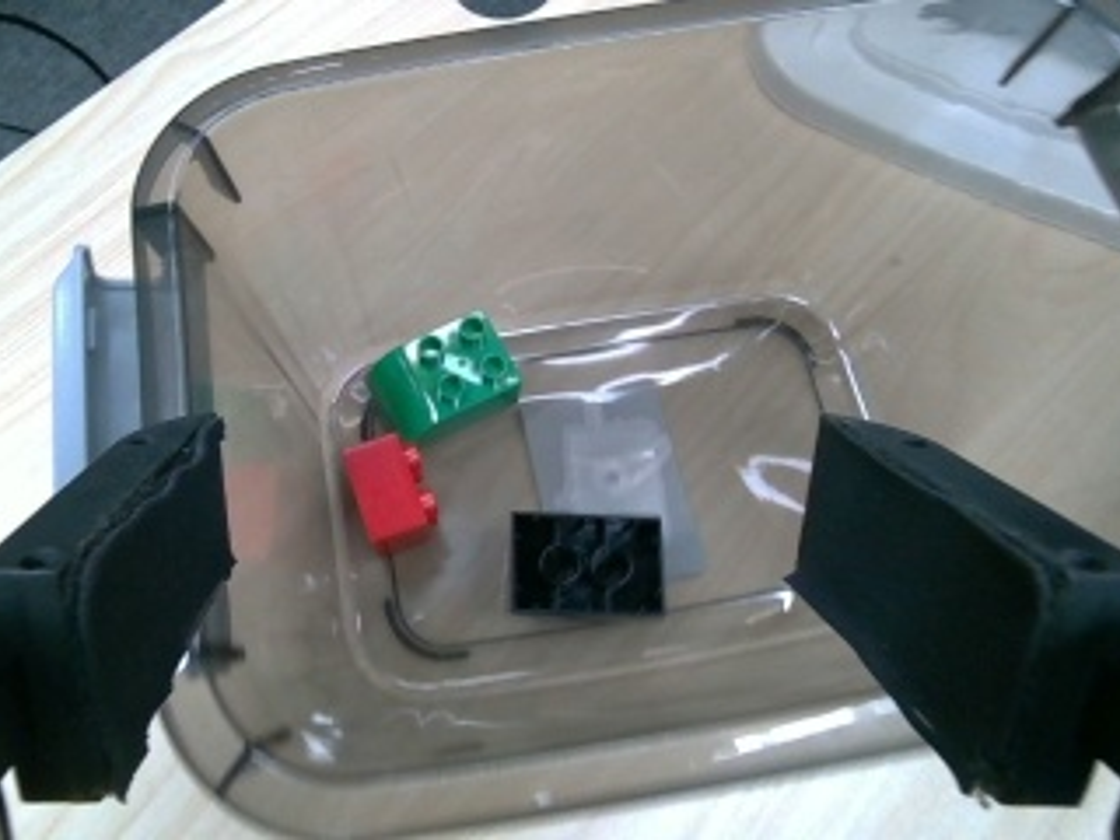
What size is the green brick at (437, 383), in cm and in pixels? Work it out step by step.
Actual span: about 4.8 cm
Endpoints: (384, 409), (507, 351)
Apparent span = sqrt((507 - 384)^2 + (409 - 351)^2) = 136 px
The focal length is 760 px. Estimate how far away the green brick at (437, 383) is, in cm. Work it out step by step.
Depth = focal length * actual span / apparent span = 760 * 4.8 / 136 = 26.8 cm
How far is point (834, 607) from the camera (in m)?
0.094
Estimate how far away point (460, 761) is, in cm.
13.1
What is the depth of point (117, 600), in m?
0.071
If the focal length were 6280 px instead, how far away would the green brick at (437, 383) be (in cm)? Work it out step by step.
Depth = focal length * actual span / apparent span = 6280 * 4.8 / 136 = 221.6 cm
